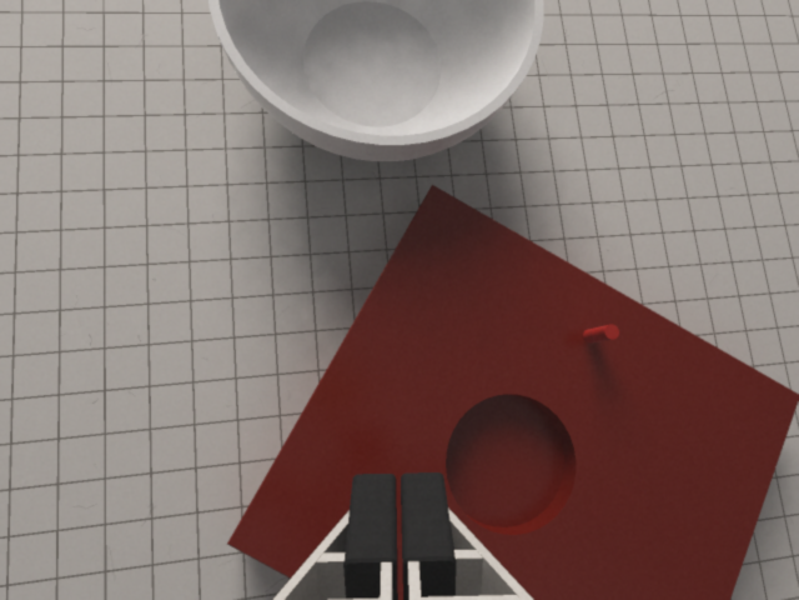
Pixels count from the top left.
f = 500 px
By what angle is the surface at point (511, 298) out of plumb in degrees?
90

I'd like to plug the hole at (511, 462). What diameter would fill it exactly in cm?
4.8

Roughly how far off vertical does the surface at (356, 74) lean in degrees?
90

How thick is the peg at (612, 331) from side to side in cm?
0.5

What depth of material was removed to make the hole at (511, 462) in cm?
1.0

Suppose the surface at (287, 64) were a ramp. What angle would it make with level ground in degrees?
34

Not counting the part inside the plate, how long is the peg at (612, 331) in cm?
1.6

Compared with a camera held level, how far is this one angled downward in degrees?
78

